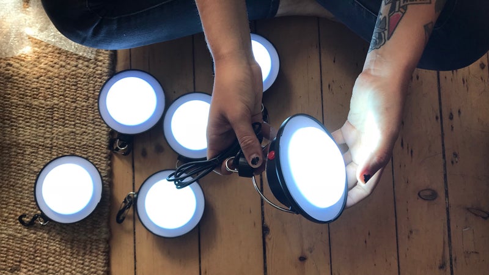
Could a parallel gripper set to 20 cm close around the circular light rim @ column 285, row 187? yep
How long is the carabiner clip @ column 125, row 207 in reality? roughly 5.3 cm
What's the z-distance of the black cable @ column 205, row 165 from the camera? roughly 77.0 cm
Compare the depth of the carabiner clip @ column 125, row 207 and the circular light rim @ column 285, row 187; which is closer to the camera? the circular light rim
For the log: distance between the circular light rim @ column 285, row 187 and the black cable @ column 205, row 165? roughly 13.2 cm
